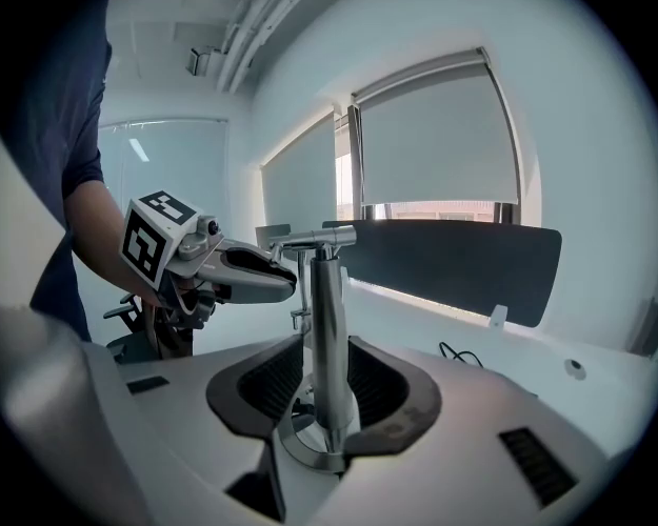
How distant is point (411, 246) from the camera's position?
0.445 meters

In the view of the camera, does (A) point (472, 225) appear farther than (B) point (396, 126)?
No

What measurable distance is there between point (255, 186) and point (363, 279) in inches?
70.45

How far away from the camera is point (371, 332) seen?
357 mm

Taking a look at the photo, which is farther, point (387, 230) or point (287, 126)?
point (287, 126)

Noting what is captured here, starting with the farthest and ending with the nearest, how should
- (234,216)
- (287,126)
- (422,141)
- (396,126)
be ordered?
(234,216), (287,126), (396,126), (422,141)

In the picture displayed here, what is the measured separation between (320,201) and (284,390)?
1054 millimetres

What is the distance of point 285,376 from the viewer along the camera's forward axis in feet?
0.271

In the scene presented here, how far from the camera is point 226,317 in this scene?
0.422 m

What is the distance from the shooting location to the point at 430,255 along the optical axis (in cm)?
40.6

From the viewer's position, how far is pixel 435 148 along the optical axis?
1.663ft

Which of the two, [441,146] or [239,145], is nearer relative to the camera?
[441,146]

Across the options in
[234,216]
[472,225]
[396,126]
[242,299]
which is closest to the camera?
[242,299]

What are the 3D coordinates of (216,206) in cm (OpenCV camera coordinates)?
(-125.9, -62.8, 150.9)

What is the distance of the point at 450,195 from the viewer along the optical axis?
52.2cm

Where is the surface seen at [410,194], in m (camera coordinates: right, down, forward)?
(0.368, -0.314, 0.643)

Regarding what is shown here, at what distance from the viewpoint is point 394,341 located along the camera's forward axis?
1.053 ft

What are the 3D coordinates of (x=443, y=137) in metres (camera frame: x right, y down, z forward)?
(0.473, -0.519, 0.464)

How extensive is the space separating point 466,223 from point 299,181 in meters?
1.144

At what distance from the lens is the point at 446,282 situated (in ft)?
1.253

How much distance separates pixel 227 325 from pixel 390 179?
2.883 feet

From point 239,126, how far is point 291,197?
1313 millimetres

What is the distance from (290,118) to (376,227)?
1104mm
